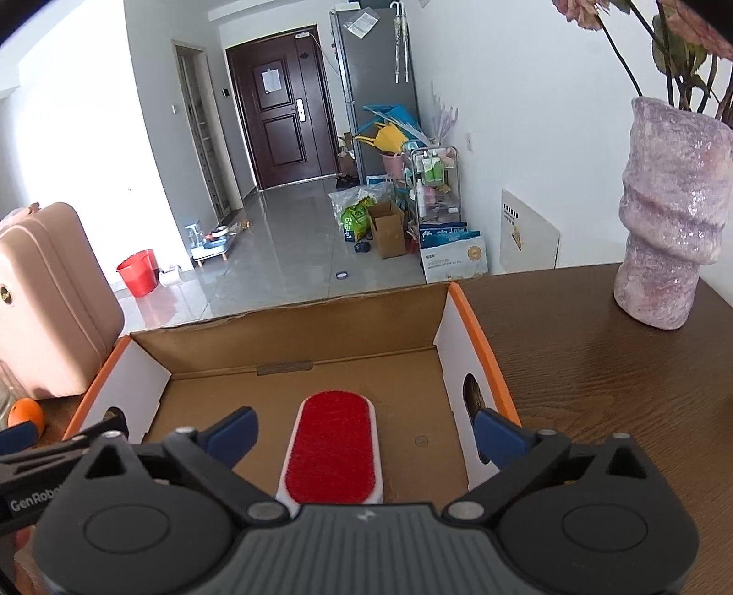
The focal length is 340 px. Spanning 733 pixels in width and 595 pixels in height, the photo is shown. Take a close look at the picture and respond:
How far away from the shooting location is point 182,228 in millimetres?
2348

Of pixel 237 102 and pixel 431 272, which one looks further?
pixel 237 102

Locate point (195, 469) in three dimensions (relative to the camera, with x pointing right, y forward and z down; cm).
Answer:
(-4.0, 6.7, 3.2)

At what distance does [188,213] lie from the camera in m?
2.451

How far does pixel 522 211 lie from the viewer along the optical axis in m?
1.023

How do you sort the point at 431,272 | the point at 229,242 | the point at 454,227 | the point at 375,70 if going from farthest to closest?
the point at 229,242 > the point at 375,70 > the point at 454,227 > the point at 431,272

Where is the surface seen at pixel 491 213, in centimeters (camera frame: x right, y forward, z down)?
(52.9, 132.8, -50.2)

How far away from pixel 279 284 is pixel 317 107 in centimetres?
289.0

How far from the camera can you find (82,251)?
31.2cm

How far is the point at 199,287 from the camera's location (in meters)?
2.262

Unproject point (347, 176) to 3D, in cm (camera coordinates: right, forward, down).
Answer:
(-23.1, 369.0, -180.3)

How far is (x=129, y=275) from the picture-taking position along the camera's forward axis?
2.247 metres

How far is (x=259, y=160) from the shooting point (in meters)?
3.930

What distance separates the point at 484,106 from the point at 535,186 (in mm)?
498

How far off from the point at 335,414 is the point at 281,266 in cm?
218.5

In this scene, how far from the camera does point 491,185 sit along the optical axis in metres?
1.263

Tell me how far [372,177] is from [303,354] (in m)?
2.500

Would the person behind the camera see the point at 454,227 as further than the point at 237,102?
No

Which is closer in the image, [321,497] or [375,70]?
[321,497]

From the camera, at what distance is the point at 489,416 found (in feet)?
0.388

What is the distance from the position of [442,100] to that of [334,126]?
2.598 m

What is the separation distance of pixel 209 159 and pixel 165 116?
96.9cm

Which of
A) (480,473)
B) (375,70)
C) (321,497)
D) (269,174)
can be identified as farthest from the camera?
(269,174)
